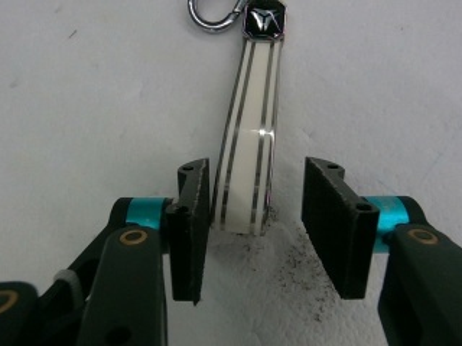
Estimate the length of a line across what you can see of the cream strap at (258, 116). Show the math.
True span ≈ 1.6 cm
Opposite edges: (229, 114), (276, 118)
Span in the image = √((276 - 229)² + (118 - 114)²) = 47 px
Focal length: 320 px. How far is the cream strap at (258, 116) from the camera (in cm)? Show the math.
Distance from the camera = focal length · true span / span in the image = 320 · 1.6 / 47 = 10.9 cm
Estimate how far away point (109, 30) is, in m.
0.13
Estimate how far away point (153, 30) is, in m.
0.13
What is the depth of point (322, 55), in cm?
12.4
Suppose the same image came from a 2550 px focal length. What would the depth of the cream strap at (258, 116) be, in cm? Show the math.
Distance from the camera = focal length · true span / span in the image = 2550 · 1.6 / 47 = 86.8 cm
